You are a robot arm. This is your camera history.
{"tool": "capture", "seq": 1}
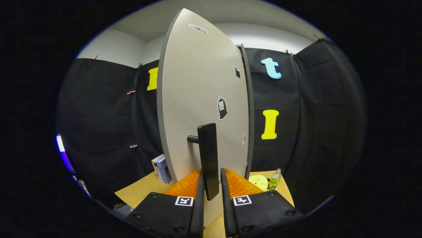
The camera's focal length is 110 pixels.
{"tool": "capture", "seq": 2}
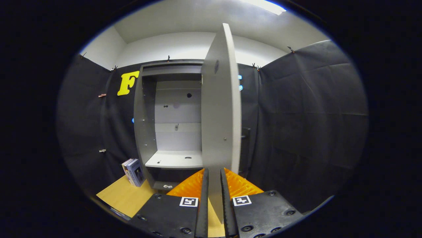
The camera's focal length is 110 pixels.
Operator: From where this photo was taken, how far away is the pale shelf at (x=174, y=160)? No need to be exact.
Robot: 56cm.
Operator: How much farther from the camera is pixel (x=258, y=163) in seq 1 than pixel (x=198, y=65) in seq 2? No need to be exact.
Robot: 47cm.
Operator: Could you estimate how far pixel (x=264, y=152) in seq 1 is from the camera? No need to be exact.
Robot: 94cm.
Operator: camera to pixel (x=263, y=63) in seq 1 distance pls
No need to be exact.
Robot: 80cm.
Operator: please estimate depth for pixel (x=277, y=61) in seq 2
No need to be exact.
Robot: 79cm.
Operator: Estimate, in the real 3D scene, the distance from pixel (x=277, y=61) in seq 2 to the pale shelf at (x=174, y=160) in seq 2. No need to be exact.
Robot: 133cm.
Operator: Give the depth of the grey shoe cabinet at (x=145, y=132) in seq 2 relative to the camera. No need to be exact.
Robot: 52cm.
